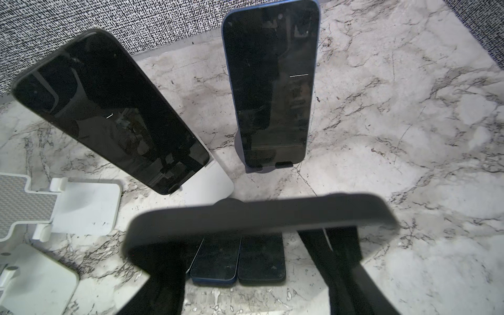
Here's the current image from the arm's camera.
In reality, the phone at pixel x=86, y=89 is 7 cm wide.
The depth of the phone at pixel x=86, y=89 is 13 cm.
